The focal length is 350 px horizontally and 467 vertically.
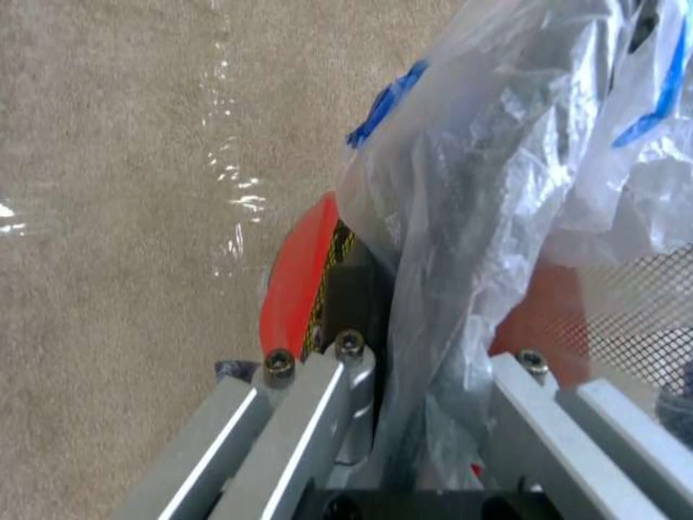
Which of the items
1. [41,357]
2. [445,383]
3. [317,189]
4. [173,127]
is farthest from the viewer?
[317,189]

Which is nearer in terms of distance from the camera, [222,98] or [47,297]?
[47,297]

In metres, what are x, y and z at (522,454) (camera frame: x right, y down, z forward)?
(0.039, 0.032, 0.077)

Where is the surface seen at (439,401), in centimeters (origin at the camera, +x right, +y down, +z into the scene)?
(2.4, 2.8, 9.1)

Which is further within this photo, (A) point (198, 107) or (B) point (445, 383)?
(A) point (198, 107)

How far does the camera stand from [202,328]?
40.2cm

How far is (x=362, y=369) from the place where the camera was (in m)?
0.095

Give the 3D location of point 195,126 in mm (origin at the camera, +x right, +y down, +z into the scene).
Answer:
(-178, -118, 414)

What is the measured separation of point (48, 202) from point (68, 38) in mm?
135

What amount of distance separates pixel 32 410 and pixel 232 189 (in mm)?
255

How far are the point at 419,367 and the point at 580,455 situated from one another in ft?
0.124

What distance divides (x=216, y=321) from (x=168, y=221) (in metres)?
0.100

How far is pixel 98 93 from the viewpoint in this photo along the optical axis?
1.242ft

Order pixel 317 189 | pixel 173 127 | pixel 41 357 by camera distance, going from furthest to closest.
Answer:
1. pixel 317 189
2. pixel 173 127
3. pixel 41 357

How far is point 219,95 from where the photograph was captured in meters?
0.428

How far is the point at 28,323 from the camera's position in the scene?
0.343 m

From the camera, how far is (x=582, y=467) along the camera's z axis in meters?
0.064

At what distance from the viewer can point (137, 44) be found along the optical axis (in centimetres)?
39.7

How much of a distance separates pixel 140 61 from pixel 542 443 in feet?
1.540

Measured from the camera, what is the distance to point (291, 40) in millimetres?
476

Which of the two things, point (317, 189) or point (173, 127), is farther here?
point (317, 189)

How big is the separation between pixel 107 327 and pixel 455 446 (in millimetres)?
394

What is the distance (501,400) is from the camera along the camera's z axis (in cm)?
8.2
